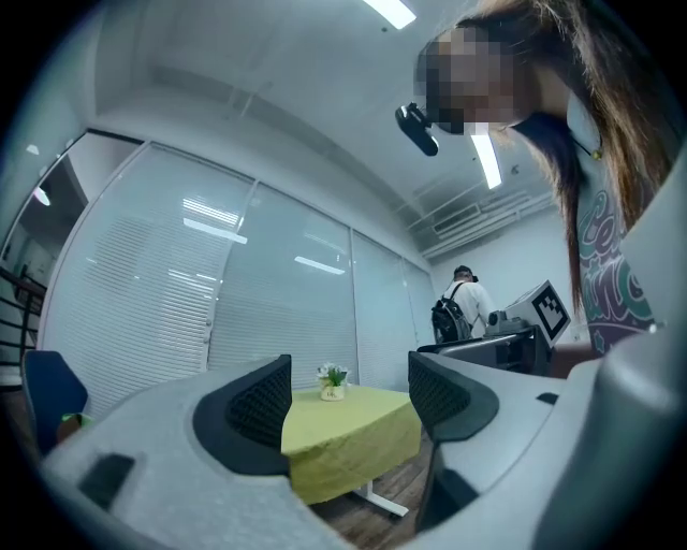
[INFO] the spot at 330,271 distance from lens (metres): 1.427
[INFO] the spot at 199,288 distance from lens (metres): 0.722
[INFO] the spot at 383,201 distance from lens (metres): 2.760
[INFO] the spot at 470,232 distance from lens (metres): 2.405
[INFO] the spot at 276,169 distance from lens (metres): 1.383
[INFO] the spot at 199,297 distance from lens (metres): 0.709
